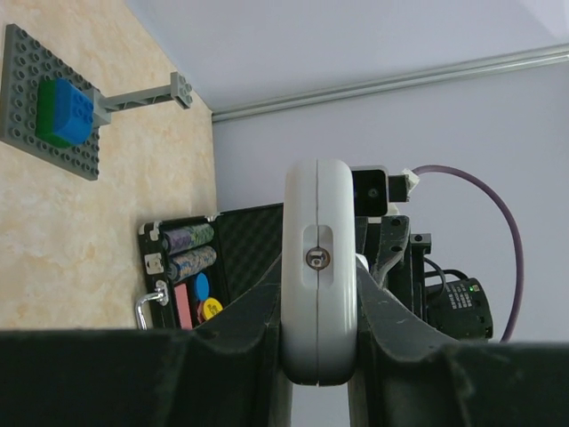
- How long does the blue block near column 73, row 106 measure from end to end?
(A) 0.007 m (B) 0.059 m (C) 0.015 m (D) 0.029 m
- B
